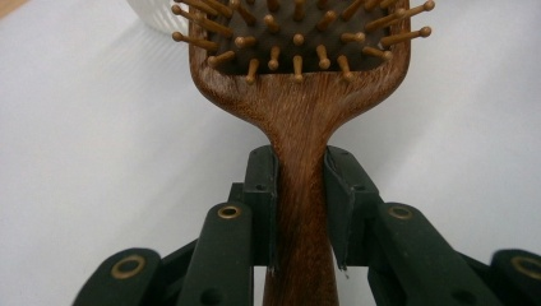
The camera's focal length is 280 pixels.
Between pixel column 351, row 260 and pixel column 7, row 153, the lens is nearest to pixel column 351, row 260.
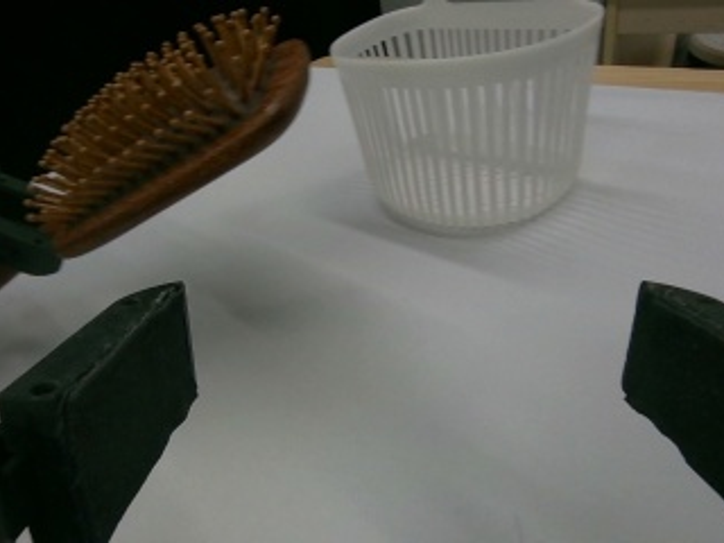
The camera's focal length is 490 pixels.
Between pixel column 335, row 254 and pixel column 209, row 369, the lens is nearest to pixel column 209, row 369.
